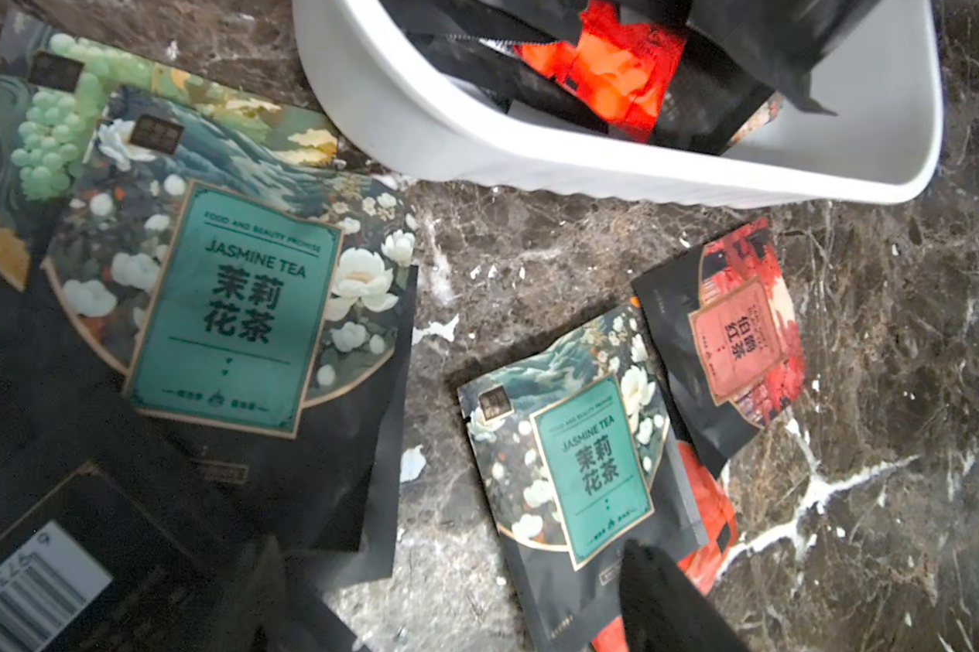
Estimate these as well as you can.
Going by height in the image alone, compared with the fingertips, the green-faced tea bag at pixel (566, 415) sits higher.
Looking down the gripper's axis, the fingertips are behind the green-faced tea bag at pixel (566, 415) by 75mm.
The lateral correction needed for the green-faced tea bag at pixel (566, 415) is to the right.
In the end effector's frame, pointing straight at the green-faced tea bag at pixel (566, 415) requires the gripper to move down.
